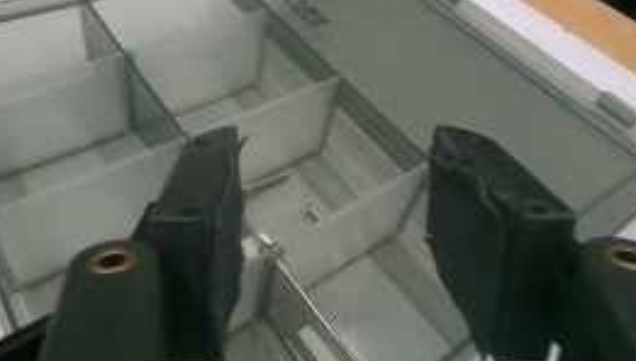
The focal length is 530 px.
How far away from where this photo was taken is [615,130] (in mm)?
264

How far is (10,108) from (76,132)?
0.03m

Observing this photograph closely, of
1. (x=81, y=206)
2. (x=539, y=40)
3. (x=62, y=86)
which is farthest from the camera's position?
(x=539, y=40)

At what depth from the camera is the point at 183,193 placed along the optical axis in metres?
0.08

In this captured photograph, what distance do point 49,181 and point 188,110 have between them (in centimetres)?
6.4

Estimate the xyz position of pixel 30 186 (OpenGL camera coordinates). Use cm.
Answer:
(-10.8, -0.2, -19.4)

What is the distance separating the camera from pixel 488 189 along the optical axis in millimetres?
80

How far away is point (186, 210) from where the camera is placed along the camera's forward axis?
73mm

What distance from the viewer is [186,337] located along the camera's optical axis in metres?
0.07

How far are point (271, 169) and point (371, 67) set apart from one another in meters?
0.09

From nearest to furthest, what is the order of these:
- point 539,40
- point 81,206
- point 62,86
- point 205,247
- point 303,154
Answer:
1. point 205,247
2. point 81,206
3. point 62,86
4. point 303,154
5. point 539,40

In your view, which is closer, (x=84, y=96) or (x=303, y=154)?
(x=84, y=96)

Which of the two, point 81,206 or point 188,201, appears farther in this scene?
point 81,206

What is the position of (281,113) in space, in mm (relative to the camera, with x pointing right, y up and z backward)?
(-13, 24, -189)

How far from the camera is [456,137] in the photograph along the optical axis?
0.315 feet

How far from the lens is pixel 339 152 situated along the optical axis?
0.22 metres

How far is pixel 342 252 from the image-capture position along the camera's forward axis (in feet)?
0.60

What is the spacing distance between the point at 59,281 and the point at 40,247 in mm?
19

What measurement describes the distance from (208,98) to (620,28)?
0.30 meters

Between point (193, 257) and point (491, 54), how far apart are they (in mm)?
257

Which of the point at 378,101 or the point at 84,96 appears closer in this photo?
the point at 84,96

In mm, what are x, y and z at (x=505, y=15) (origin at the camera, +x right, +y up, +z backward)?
(114, 101, -323)

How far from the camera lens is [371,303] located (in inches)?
7.39
